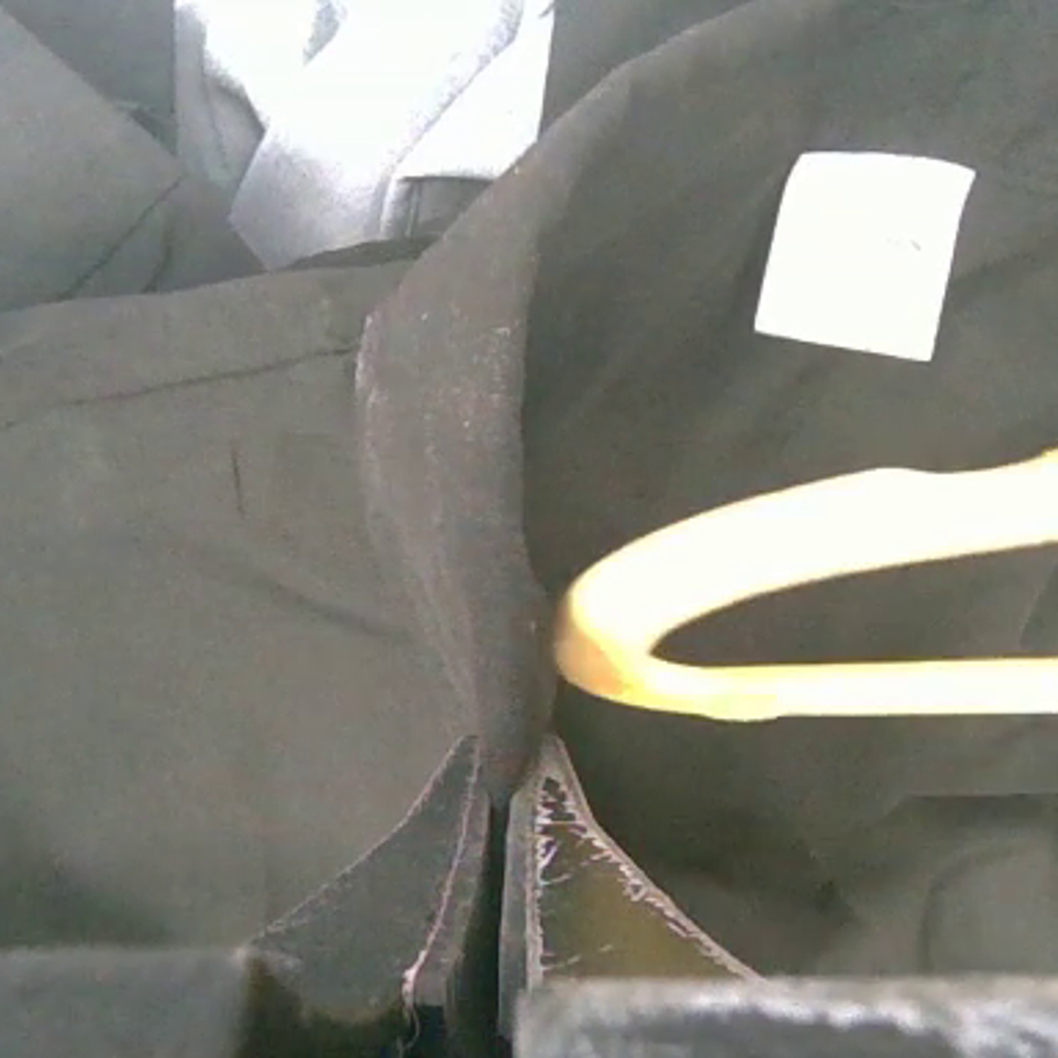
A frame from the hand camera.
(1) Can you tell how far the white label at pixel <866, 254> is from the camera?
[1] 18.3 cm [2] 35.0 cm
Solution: 1
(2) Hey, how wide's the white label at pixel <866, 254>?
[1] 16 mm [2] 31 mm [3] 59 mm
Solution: 2
